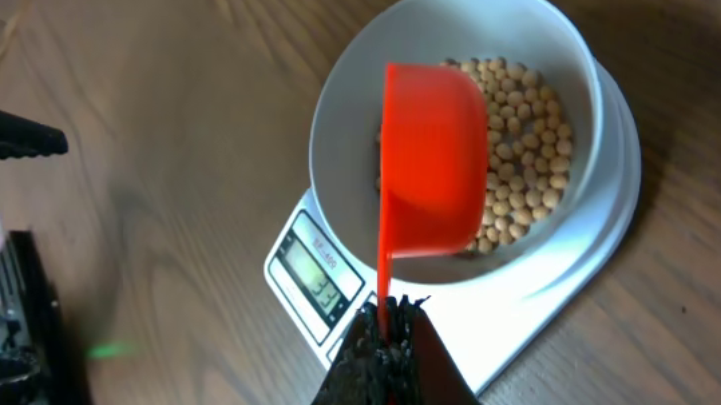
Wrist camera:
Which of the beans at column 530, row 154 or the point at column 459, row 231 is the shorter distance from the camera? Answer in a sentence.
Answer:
Between the beans at column 530, row 154 and the point at column 459, row 231, the one that comes first in depth is the point at column 459, row 231.
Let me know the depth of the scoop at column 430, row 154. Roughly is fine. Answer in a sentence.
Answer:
In this image, the depth of the scoop at column 430, row 154 is roughly 11 centimetres.
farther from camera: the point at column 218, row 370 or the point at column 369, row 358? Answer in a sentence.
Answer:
From the camera's viewpoint, the farther of the point at column 218, row 370 and the point at column 369, row 358 is the point at column 218, row 370.
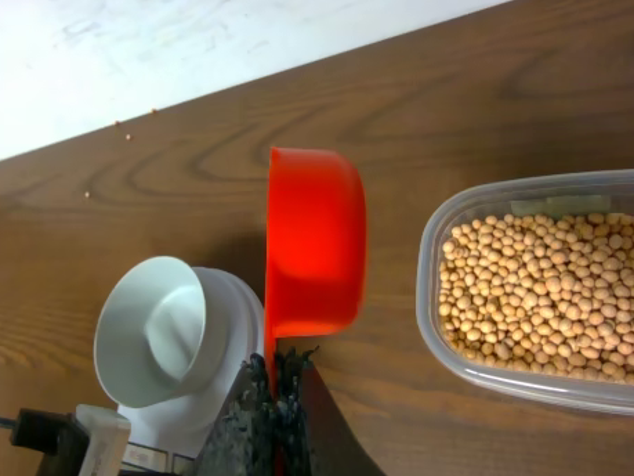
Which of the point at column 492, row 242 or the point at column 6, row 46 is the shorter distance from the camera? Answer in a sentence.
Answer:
Between the point at column 492, row 242 and the point at column 6, row 46, the one that comes first in depth is the point at column 492, row 242.
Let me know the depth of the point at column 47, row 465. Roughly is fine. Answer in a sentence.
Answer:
In this image, the depth of the point at column 47, row 465 is roughly 24 centimetres.
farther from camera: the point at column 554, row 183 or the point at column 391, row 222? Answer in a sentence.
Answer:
From the camera's viewpoint, the farther of the point at column 554, row 183 and the point at column 391, row 222 is the point at column 391, row 222.
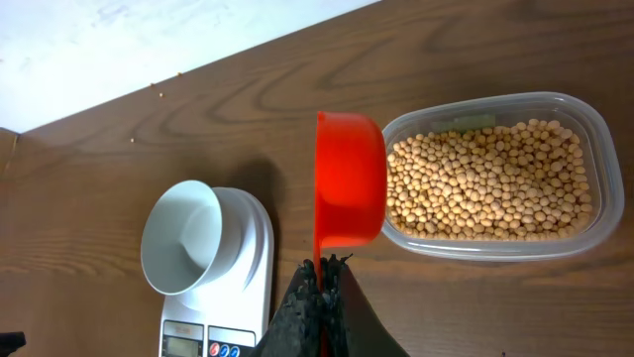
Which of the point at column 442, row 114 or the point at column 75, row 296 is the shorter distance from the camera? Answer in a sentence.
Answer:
Between the point at column 442, row 114 and the point at column 75, row 296, the one that comes first in depth is the point at column 442, row 114.
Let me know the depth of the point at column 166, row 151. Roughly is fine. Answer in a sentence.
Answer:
In this image, the depth of the point at column 166, row 151 is roughly 53 centimetres.
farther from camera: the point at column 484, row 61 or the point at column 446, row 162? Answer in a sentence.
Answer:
From the camera's viewpoint, the farther of the point at column 484, row 61 and the point at column 446, row 162 is the point at column 484, row 61.
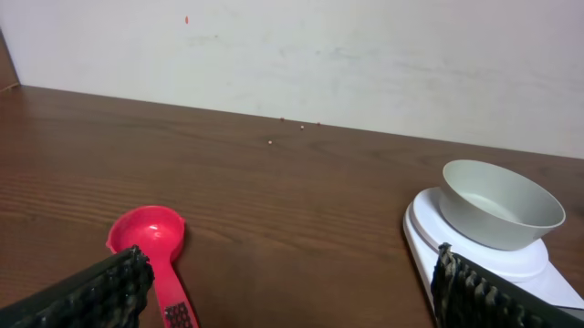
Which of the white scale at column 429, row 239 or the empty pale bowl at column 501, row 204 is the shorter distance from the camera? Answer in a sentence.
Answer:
Between the white scale at column 429, row 239 and the empty pale bowl at column 501, row 204, the one that comes first in depth is the white scale.
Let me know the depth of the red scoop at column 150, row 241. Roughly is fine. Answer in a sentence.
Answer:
In this image, the depth of the red scoop at column 150, row 241 is roughly 29 centimetres.
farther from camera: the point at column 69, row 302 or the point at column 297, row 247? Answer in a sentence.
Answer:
From the camera's viewpoint, the farther of the point at column 69, row 302 and the point at column 297, row 247 is the point at column 297, row 247.
